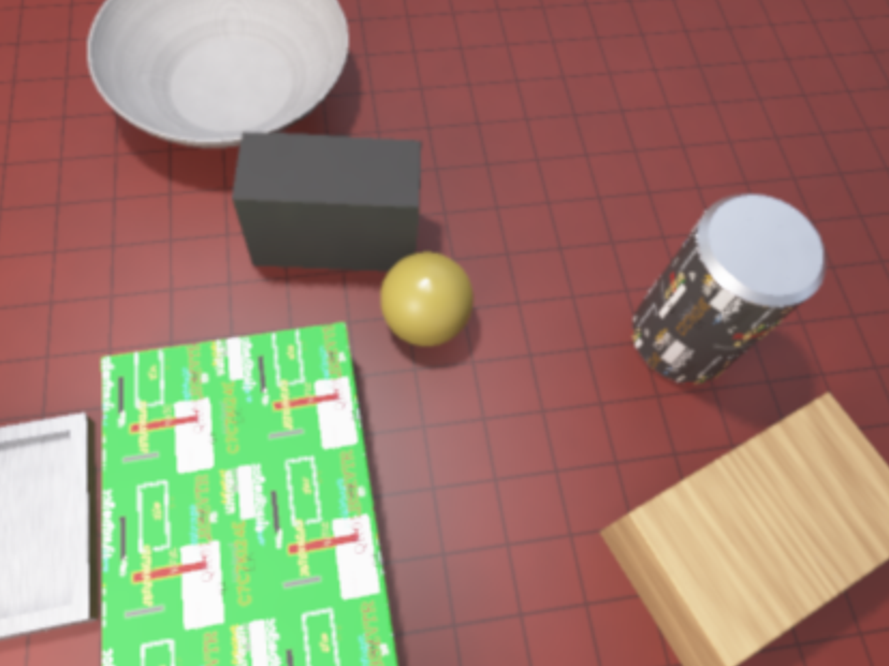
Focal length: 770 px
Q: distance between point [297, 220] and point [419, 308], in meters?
0.089 meters

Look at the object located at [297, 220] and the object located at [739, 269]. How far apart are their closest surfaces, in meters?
0.145 meters

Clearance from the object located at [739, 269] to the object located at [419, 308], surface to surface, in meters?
0.105 meters

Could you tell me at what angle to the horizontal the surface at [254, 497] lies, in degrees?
0 degrees

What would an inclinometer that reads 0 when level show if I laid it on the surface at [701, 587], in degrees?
0 degrees

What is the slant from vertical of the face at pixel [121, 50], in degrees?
42 degrees

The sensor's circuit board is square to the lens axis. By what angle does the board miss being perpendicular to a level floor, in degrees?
66 degrees

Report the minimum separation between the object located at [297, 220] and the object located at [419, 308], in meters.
0.005 meters

